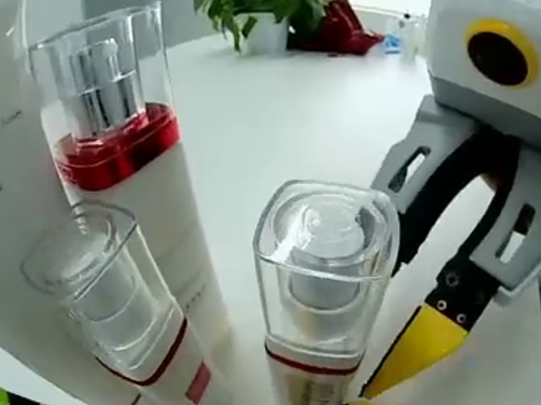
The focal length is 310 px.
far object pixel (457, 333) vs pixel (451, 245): pixel (451, 245)
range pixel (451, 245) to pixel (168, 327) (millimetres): 224
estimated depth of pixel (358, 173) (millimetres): 303
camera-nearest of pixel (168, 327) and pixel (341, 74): pixel (168, 327)
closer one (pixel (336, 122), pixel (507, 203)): pixel (507, 203)
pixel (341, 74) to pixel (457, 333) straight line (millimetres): 641
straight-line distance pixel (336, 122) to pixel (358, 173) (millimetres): 127
